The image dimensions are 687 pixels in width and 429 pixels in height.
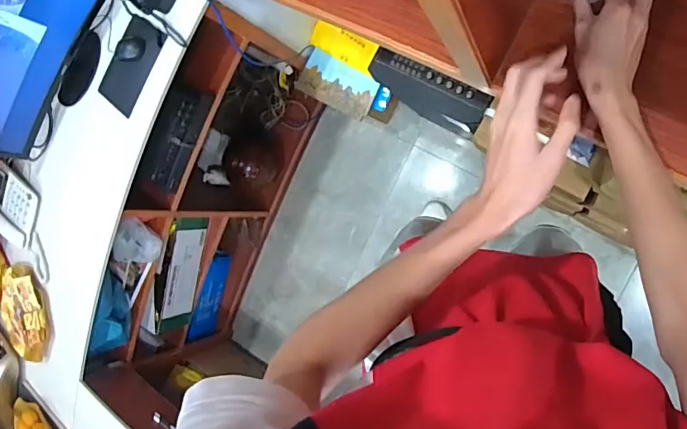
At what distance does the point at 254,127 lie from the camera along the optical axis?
1.691 m

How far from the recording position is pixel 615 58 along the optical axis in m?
0.418

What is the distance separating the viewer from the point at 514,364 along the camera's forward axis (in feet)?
1.197

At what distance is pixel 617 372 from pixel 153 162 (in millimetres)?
1024

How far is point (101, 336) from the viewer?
116.5 cm

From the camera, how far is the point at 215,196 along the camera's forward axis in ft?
5.431

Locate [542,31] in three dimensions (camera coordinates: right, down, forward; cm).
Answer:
(22.2, -21.0, 52.2)

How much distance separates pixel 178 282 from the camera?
140.2 centimetres

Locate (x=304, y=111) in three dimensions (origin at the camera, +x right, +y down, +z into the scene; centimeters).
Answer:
(-13.6, -33.4, 165.6)

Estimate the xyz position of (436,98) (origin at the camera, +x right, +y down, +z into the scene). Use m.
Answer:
(0.204, -0.259, 1.099)

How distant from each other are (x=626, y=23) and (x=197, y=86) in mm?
981

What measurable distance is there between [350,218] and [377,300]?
1.189 m

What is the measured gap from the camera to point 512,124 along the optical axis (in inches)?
16.14

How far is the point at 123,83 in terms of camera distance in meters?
1.041

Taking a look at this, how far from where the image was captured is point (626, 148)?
41.2 cm
